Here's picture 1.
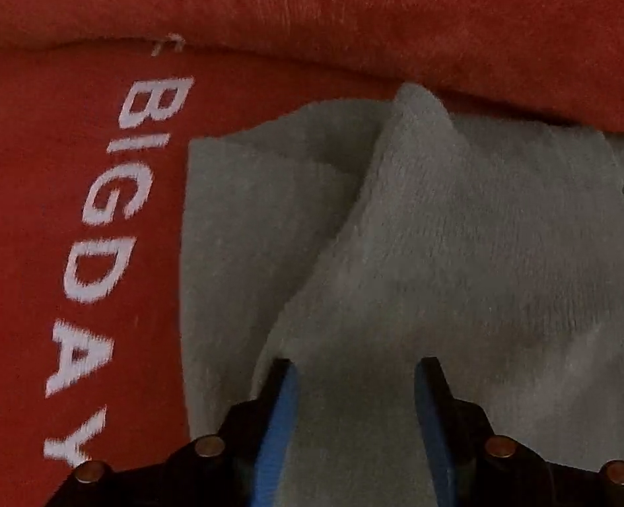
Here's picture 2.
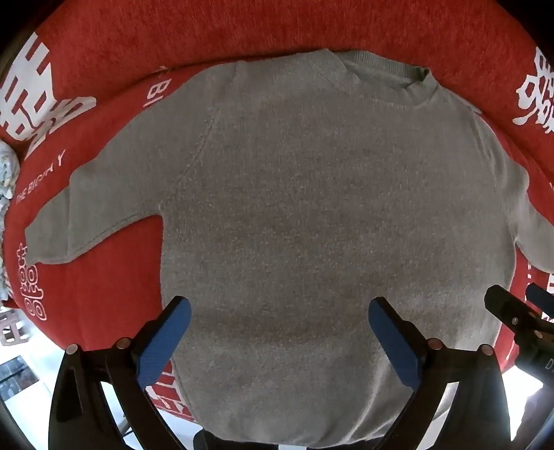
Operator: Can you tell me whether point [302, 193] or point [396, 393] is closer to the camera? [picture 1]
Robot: Point [396, 393].
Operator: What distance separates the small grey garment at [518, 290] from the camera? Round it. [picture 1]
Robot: 17 cm.
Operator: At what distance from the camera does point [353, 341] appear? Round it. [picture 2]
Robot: 20 cm.
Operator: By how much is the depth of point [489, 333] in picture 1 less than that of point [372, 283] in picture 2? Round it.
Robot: 3 cm.
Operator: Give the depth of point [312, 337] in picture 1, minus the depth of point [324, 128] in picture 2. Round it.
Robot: -5 cm.
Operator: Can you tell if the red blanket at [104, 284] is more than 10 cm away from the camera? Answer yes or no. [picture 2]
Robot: Yes.
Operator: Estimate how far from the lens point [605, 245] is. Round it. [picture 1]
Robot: 18 cm.
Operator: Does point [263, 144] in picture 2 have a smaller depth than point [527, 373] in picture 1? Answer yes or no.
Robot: No.
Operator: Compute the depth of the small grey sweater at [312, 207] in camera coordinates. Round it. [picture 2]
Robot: 20 cm.
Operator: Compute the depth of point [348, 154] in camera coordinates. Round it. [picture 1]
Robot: 19 cm.
